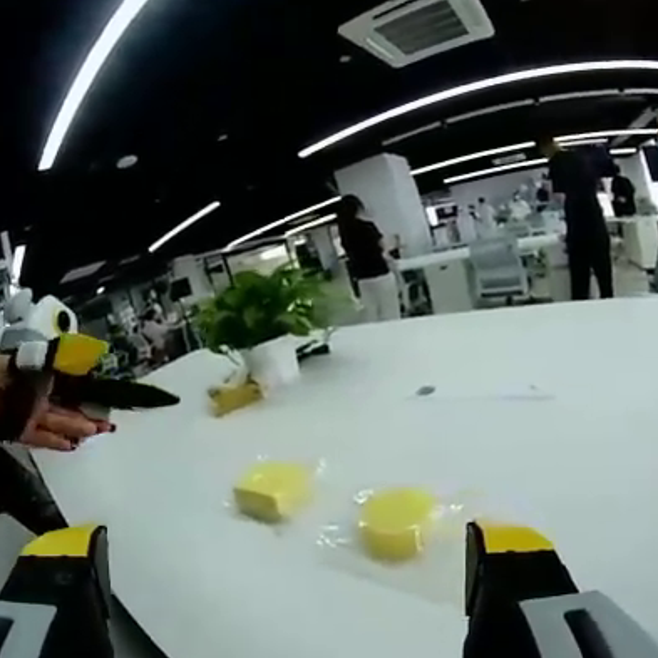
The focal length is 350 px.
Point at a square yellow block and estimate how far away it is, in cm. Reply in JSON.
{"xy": [272, 488], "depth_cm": 44.8}
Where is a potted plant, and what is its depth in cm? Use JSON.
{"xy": [272, 322], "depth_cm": 90.0}
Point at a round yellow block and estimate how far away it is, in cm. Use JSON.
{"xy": [395, 523], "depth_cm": 31.6}
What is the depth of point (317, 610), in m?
0.28
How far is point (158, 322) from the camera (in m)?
5.97
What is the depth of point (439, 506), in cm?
36.2
